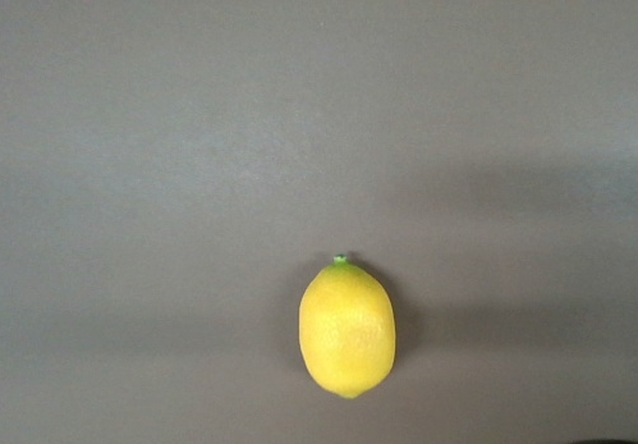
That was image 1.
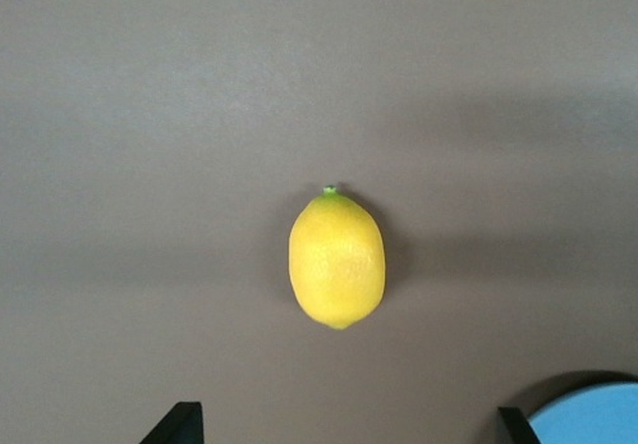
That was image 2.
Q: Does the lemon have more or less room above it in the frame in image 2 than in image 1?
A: less
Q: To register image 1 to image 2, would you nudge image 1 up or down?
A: up
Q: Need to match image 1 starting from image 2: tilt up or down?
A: up
